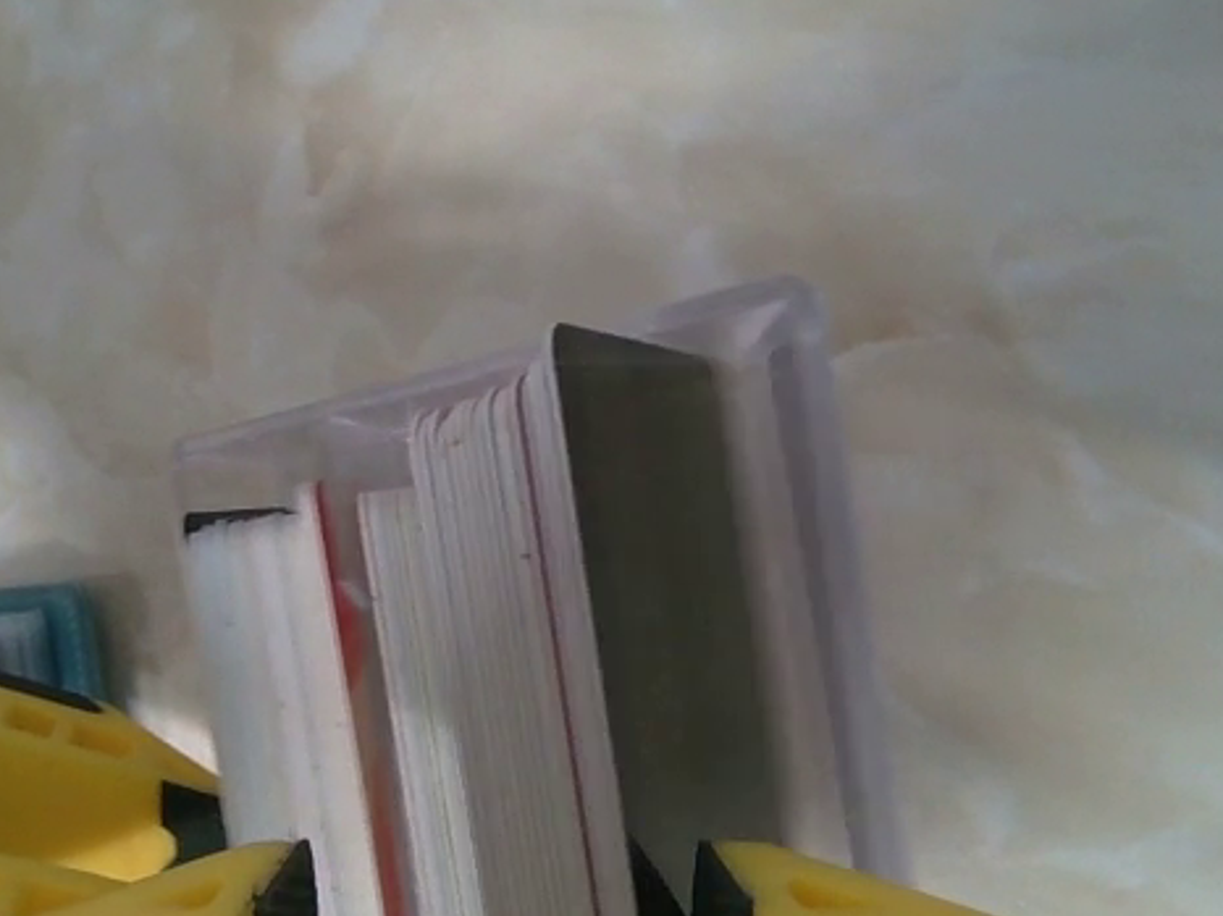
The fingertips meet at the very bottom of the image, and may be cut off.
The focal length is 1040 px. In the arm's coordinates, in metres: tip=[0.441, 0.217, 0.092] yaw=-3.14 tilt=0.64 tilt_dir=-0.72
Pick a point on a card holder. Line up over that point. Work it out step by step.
Card holder: at (27, 628)
Spot straight below the gripper: (556, 853)
Gap right in the image ≈ -0.153 m
Gap up in the image ≈ 0.003 m
Image right, in the arm's axes = (cos(yaw), sin(yaw)) = (cos(-3.14), sin(-3.14)) = (-1.000, -0.002)
Image up, in the arm's axes = (-sin(yaw), cos(yaw)) = (0.002, -1.000)
Move = gap right × image right + gap up × image up = -0.153 × (-1.000, -0.002) + 0.003 × (0.002, -1.000) = (0.153, -0.003) m
Goal = tip + move = (0.441, 0.217) + (0.153, -0.003) = (0.594, 0.214) m
Distance to move = √(0.153² + (-0.003)²) = 0.153 m
Already lined up (within 0.02 m)? 0.153 ≥ 0.02, so no
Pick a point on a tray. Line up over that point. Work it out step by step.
Tray: at (788, 387)
Spot straight below the gripper: (556, 853)
Gap right in the image ≈ 0.006 m
Gap up in the image ≈ 0.050 m
Image right, in the arm's axes = (cos(yaw), sin(yaw)) = (cos(-3.14), sin(-3.14)) = (-1.000, -0.002)
Image up, in the arm's axes = (-sin(yaw), cos(yaw)) = (0.002, -1.000)
Move = gap right × image right + gap up × image up = 0.006 × (-1.000, -0.002) + 0.050 × (0.002, -1.000) = (-0.006, -0.050) m
Goal = tip + move = (0.441, 0.217) + (-0.006, -0.050) = (0.435, 0.167) m
Distance to move = √((-0.006)² + (-0.050)²) = 0.050 m
Already lined up (within 0.02 m)? 0.050 ≥ 0.02, so no
